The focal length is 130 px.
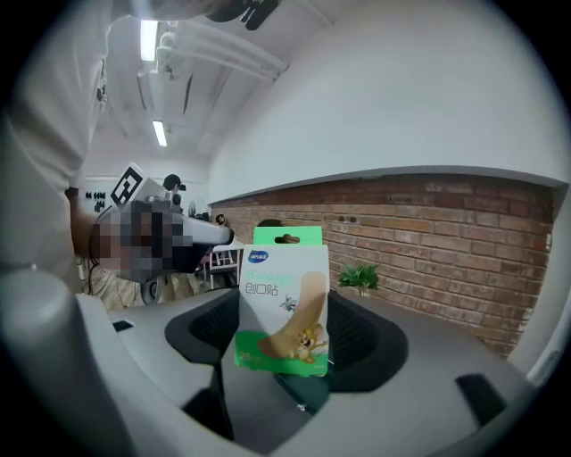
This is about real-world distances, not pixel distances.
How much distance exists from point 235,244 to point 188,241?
5.527ft

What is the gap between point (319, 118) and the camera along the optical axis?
0.705m

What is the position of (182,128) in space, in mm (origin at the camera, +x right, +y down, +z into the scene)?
(-2361, -2235, 2210)

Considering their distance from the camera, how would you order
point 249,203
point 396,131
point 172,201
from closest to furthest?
point 172,201
point 396,131
point 249,203

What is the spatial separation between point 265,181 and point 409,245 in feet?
3.686

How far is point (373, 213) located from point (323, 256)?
0.684m

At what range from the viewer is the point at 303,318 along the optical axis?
84 millimetres

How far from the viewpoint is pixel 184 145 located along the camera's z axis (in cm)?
292.1

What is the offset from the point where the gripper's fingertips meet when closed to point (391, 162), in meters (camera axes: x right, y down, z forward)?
(0.436, -0.313, 0.336)

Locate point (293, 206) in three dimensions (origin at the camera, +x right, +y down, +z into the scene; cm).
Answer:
(6.1, -16.1, 108.8)

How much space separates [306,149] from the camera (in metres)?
0.799

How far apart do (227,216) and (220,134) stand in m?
2.060

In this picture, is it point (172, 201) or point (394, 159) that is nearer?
point (172, 201)

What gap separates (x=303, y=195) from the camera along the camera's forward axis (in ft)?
3.310

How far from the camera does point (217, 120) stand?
7.132 feet

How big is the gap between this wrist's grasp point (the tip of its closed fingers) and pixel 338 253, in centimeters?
75.5

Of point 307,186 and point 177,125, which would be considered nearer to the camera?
point 307,186

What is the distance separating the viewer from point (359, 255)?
2.239 ft

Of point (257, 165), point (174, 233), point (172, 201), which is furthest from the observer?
point (257, 165)

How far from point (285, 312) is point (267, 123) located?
1577 millimetres

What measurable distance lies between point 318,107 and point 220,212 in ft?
9.519

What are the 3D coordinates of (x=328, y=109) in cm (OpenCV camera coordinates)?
(25.7, -71.0, 64.9)

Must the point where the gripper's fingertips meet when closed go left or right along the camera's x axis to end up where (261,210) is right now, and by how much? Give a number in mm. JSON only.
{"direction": "left", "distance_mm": 267}

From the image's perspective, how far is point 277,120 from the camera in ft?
3.456

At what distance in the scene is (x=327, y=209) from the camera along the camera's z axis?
2.771 ft

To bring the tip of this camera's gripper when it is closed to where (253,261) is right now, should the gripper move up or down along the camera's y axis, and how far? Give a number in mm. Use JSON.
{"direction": "up", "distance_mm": 26}

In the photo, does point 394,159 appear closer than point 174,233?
No
